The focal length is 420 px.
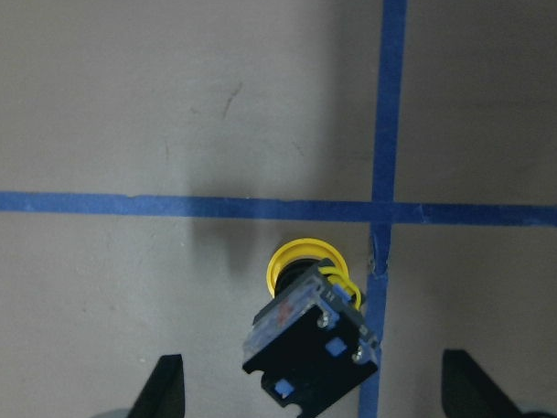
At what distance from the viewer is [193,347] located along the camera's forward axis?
8.63 inches

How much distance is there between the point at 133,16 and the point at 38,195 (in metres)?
0.095

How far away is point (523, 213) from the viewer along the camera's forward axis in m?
0.195

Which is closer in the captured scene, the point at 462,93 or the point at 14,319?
the point at 462,93

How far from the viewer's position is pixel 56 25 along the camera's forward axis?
0.610ft

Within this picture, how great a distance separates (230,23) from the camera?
0.598 feet

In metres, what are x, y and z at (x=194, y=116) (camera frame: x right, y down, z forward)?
(-0.038, -0.042, 0.192)

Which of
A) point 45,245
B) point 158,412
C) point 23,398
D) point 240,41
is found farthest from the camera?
point 23,398

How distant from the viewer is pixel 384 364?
0.216m

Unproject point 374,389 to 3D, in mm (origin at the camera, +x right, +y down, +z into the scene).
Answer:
(50, 93, 220)

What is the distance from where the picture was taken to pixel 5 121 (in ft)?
0.645

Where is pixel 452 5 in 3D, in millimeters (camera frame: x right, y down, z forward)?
(72, -85, 176)

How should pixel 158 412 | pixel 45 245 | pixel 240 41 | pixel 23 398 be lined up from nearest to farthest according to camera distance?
pixel 158 412, pixel 240 41, pixel 45 245, pixel 23 398

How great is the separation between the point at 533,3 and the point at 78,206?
221 mm

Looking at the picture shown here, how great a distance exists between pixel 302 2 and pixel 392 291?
0.138 m

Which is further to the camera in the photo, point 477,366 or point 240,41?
point 240,41

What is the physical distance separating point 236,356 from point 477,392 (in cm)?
12.9

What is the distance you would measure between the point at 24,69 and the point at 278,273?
0.149 m

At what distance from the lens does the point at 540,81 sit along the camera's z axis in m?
0.182

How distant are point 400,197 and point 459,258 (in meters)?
0.042

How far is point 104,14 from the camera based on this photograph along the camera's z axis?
184 millimetres

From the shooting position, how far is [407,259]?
203 millimetres
